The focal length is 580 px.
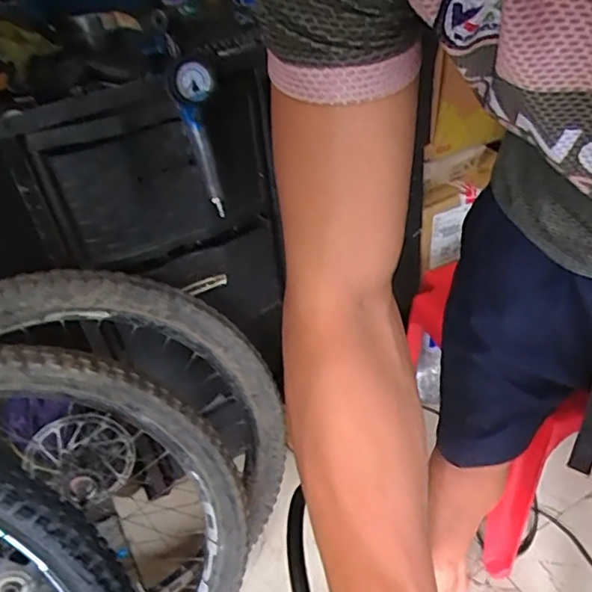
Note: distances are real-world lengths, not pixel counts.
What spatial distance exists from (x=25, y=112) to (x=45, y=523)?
50.5 cm

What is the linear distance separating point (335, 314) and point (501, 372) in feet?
1.28

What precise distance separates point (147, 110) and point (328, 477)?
0.64 m

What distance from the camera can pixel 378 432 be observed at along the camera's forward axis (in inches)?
12.78

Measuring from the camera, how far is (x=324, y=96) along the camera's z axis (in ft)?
0.95

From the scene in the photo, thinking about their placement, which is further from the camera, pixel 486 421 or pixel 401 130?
pixel 486 421

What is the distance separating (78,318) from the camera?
0.84 m

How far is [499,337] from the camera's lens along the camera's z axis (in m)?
0.63

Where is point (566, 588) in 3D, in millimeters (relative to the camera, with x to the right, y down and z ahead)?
(487, 527, 1046)

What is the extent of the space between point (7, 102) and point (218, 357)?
1.618 feet

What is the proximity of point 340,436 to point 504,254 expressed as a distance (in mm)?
363

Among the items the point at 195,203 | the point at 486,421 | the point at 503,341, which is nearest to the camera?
the point at 503,341

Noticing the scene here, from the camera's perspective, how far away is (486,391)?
68.0cm

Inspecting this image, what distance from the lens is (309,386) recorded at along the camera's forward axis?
33.4cm

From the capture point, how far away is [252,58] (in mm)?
854

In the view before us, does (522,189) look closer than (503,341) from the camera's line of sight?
Yes

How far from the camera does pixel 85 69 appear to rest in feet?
2.50

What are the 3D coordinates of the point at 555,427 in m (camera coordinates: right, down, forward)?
(0.369, 0.187, 0.825)

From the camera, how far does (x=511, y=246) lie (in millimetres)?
597

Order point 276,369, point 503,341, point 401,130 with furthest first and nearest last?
point 276,369 → point 503,341 → point 401,130

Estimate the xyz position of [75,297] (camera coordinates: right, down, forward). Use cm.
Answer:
(-31.3, 0.3, 82.3)

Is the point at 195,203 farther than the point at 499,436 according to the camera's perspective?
Yes

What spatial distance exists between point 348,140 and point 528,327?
40.0 centimetres
